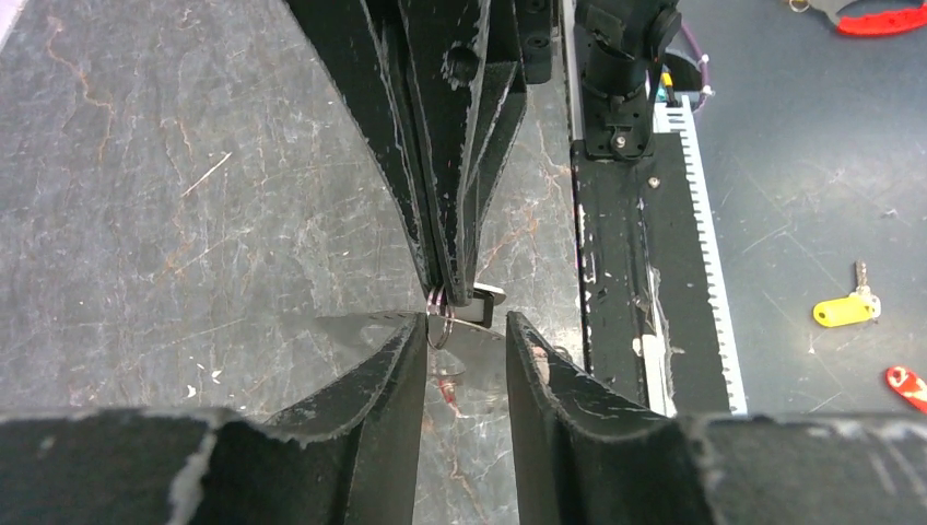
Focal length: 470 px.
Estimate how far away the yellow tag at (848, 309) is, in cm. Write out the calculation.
Physical span ~ 5.1 cm
Edges: (815, 318), (871, 304)
Span in pixels = sqrt((871 - 815)**2 + (318 - 304)**2) = 58 px
Depth = focal length * physical span / span in pixels = 470 * 5.1 / 58 = 41.3 cm
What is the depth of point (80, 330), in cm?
44.6
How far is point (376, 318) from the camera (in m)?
0.43
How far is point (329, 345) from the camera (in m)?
0.43
